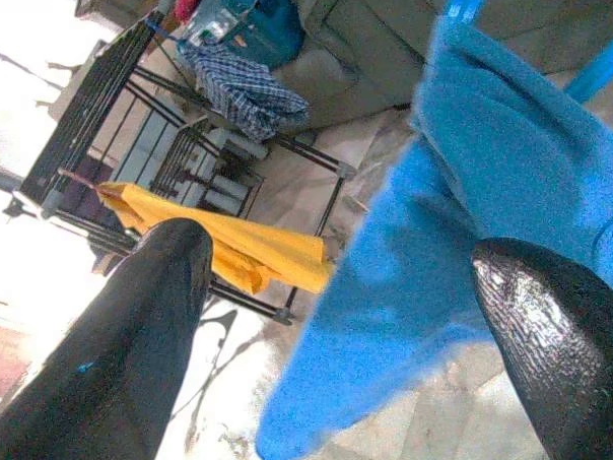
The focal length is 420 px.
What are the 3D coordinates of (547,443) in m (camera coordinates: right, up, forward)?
(0.043, -0.038, 0.073)

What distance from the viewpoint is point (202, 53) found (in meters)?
0.883

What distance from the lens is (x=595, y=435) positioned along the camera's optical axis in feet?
0.203

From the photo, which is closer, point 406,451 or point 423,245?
point 423,245

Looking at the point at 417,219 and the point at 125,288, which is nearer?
the point at 125,288

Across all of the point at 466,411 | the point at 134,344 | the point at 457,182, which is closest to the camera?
the point at 134,344

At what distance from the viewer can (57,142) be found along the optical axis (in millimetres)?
952

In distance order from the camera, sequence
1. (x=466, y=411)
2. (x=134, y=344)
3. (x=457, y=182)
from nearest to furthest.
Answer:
(x=134, y=344) < (x=457, y=182) < (x=466, y=411)

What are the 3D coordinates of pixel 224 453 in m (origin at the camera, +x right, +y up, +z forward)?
(-0.264, -0.724, 1.347)

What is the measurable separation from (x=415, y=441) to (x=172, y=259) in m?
0.954

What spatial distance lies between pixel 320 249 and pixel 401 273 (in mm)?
764

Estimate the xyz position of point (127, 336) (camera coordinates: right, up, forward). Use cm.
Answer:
(-2.6, -1.6, 6.1)

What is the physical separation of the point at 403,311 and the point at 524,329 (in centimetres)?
6.4

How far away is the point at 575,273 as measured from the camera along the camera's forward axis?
7.1 cm

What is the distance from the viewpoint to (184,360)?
0.083 m

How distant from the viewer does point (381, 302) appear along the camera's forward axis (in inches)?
5.57

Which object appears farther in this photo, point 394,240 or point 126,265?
point 394,240

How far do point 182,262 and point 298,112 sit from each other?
0.904 meters

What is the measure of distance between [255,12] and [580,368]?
4.258 ft

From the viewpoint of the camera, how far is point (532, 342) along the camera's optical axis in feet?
0.244

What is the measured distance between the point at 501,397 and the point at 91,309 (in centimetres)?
89.1

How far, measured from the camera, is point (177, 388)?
80 millimetres

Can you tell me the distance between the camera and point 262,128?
908 millimetres
